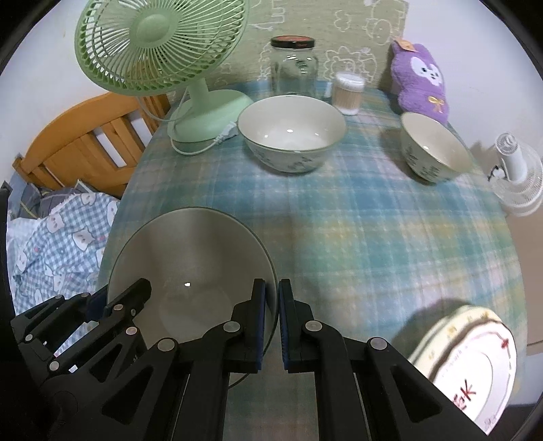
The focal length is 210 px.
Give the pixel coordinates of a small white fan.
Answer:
[516,170]

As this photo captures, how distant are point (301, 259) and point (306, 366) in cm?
14.8

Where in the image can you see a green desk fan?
[160, 44]

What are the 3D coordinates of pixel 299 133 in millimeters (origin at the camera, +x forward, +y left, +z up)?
(257, -40, 133)

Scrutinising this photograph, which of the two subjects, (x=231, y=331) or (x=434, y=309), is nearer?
(x=231, y=331)

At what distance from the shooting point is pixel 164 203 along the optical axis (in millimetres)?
256

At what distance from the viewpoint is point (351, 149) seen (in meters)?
0.28

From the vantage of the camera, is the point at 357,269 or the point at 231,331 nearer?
the point at 231,331

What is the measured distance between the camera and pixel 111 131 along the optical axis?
419mm

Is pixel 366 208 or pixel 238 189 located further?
pixel 238 189

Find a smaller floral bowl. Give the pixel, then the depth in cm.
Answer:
(434, 146), 23.4 cm

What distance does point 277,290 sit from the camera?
110mm

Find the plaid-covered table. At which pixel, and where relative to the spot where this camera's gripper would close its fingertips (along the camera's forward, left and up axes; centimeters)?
(373, 237), offset (8.6, -11.6, 3.1)

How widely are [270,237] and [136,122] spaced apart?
53.4 cm

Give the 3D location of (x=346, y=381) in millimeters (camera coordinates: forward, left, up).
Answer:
(49, -23, -46)

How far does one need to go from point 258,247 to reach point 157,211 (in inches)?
7.71

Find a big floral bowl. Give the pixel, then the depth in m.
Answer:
(292, 129), 0.257 m

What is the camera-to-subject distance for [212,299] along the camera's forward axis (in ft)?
0.56

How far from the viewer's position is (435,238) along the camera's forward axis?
208 mm

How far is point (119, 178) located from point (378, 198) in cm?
79.3

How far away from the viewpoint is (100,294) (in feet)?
0.36

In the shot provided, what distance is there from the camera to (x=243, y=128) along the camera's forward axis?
0.21 m

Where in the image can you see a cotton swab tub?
(350,93)
